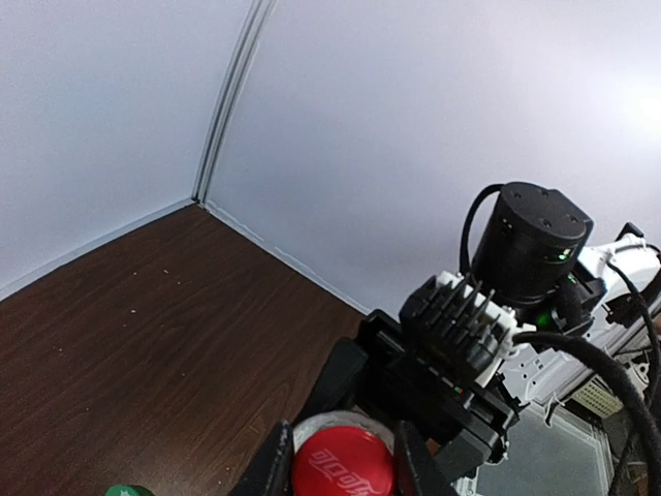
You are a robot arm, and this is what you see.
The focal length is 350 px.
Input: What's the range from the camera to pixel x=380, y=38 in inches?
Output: 21.6
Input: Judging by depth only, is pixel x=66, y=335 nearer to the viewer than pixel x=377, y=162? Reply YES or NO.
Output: YES
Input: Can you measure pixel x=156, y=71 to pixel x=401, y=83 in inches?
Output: 17.1
